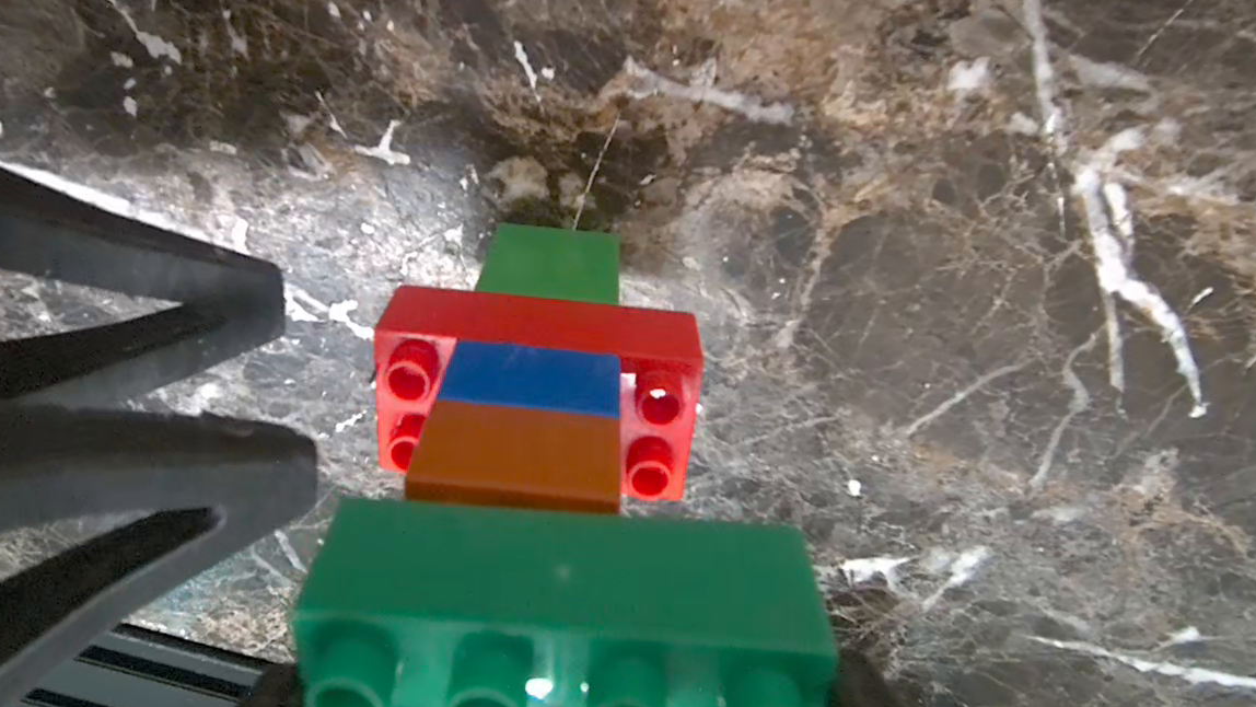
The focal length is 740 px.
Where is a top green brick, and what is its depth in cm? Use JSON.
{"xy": [543, 264], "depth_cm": 17.3}
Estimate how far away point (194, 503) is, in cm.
11.0
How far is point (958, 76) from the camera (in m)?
0.173
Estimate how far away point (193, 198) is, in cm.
19.6
